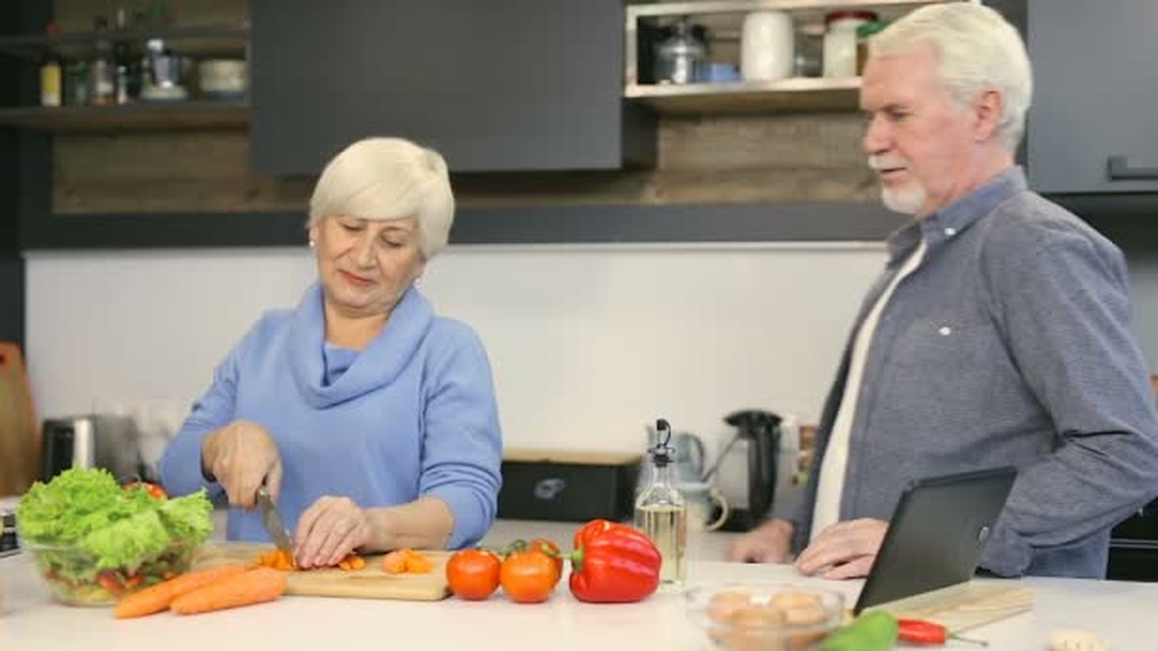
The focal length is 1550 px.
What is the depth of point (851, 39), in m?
3.316
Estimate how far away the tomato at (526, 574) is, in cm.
181.9
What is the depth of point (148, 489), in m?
1.894
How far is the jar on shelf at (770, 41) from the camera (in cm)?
332.2
